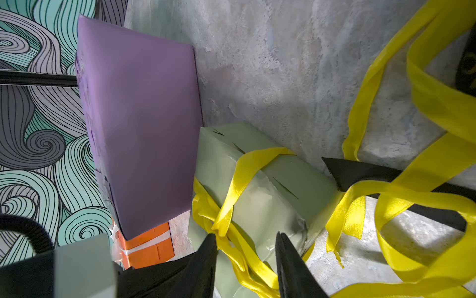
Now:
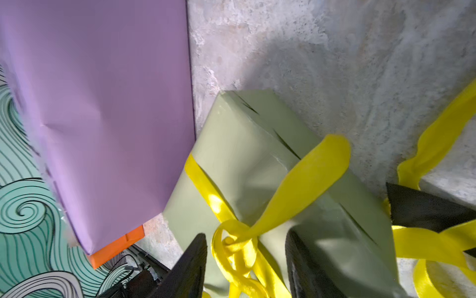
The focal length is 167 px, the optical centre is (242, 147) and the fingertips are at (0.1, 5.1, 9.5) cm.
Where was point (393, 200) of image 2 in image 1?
[334, 171]
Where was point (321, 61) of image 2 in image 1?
[279, 79]
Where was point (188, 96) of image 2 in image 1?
[199, 121]
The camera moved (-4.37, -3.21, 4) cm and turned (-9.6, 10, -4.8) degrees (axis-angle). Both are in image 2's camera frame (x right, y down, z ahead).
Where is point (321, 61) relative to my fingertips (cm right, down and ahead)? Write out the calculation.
In image 1: (279, 79)
Lens distortion: small
Without the rotation = (279, 79) rotated by (9.6, -10, 4.8) degrees = (258, 49)
Parallax in x = 258 - 321 = -63 px
Pixels from centre = 258 - 242 = 16 px
Depth = (focal length × move right - pixels from centre × move ahead) / parallax = (167 × (-4.37) - 16 × 4) / (-63) = (-729.79 - 64) / (-63) = -793.79 / (-63) = 12.6 cm
Right of the camera ≈ 6.0 cm
Down from the camera ≈ -6.0 cm
Offset = (right, down, depth) - fingertips = (6.0, -6.0, 12.6) - (0.1, 5.1, 9.5) = (5.9, -11.1, 3.1) cm
Between the fingers? no
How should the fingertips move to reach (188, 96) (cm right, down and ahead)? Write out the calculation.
In image 1: (199, 121)
Lens distortion: small
Without the rotation = (199, 121) rotated by (9.6, -10, 4.8) degrees = (167, 83)
Parallax in x = 167 - 188 = -21 px
Pixels from centre = 167 - 242 = -75 px
Depth = (focal length × move right - pixels from centre × move ahead) / parallax = (167 × (-4.37) - (-75) × 4) / (-21) = (-729.79 - (-300)) / (-21) = -429.79 / (-21) = 20.5 cm
Right of the camera ≈ -6.6 cm
Down from the camera ≈ -5.8 cm
Offset = (right, down, depth) - fingertips = (-6.6, -5.8, 20.5) - (0.1, 5.1, 9.5) = (-6.7, -10.9, 11.0) cm
Between the fingers? no
